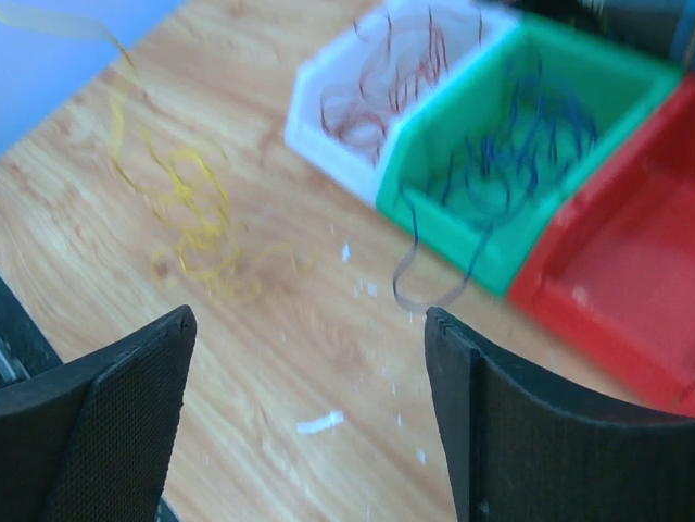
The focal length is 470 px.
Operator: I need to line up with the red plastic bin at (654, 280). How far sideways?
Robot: Right: 226 millimetres
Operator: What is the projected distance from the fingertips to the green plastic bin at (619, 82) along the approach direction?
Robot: 222 millimetres
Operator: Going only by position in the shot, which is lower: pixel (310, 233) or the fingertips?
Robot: The fingertips
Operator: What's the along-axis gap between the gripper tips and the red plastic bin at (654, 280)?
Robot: 111 millimetres
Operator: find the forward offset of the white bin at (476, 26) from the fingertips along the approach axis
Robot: 316 millimetres
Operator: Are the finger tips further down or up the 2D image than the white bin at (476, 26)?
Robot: Down
